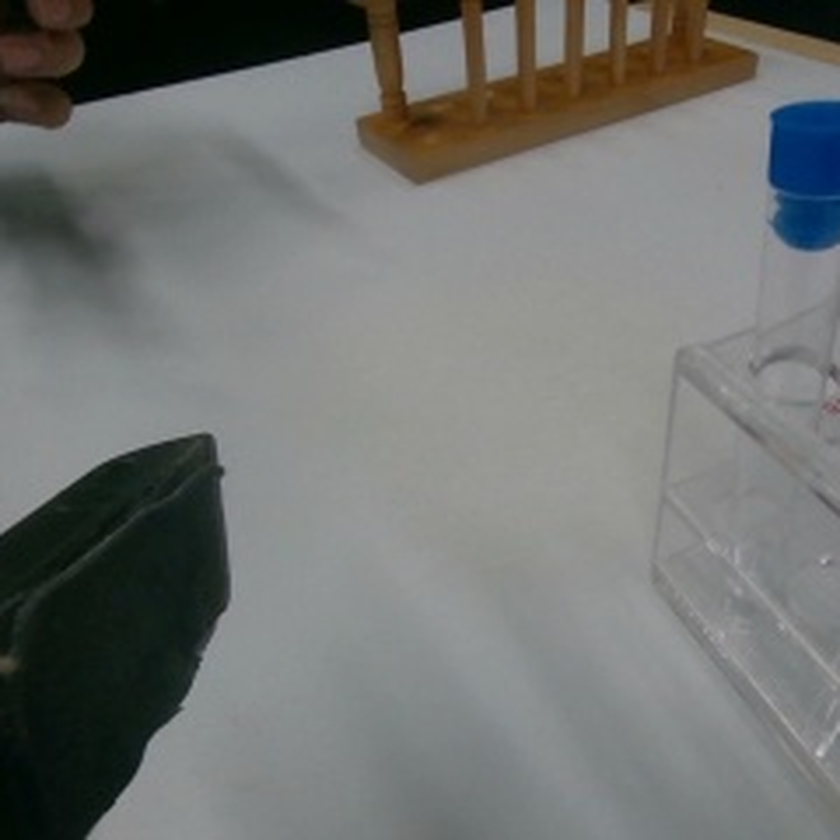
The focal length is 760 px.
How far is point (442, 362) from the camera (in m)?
0.269
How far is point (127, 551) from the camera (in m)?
0.067
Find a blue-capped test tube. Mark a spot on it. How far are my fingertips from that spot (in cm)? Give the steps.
Where the fingertips would meet: pixel (576, 463), depth ≈ 11.2 cm
Blue-capped test tube: pixel (824, 131), depth ≈ 10.9 cm
Forward = object depth - fingertip depth = 10.9 - 11.2 = -0.3 cm
Right of the fingertips ≈ 3.5 cm
Down from the fingertips ≈ -4.8 cm
Straight-line distance = √(forward² + right² + down²) = √((-0.3)² + 3.5² + (-4.8)²) = 5.9 cm
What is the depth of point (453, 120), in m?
0.401
